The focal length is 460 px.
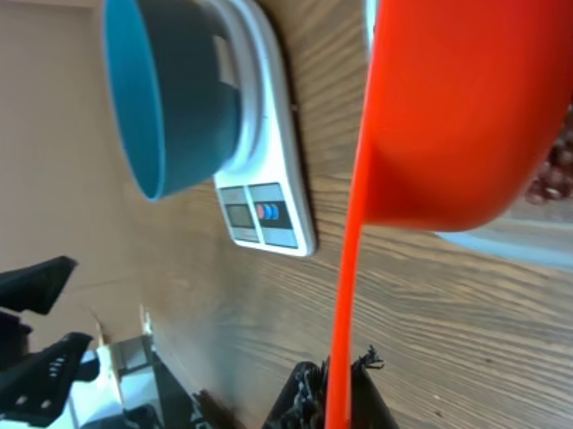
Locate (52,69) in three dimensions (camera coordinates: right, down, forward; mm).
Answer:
(-478, -300, 1008)

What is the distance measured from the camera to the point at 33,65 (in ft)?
3.238

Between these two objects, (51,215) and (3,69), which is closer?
(3,69)

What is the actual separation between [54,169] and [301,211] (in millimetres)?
859

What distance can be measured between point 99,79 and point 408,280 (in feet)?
3.237

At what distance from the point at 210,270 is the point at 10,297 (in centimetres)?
23.6

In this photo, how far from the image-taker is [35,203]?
103.3cm

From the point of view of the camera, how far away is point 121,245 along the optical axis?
1147 millimetres

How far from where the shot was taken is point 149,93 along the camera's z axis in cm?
44.5

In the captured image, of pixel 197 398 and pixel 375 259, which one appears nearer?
pixel 375 259

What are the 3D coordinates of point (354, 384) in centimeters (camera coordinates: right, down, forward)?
(1.2, 3.0, 8.0)

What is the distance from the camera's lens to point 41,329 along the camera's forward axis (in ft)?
3.528

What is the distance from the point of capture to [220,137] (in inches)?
13.58

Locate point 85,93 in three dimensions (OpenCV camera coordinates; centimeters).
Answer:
(-43.3, -26.3, 105.4)

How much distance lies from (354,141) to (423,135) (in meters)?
0.214

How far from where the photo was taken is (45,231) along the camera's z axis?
1052 mm

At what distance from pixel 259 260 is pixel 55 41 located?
79.9 cm

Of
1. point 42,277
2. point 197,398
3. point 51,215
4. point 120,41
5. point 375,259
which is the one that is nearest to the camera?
point 375,259

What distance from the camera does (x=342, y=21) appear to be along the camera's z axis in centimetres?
28.7

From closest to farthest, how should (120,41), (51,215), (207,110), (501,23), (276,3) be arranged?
(501,23) → (207,110) → (276,3) → (120,41) → (51,215)

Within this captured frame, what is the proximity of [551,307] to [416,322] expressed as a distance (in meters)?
0.097

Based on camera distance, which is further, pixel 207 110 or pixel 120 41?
pixel 120 41

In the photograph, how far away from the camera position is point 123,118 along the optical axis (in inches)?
17.39
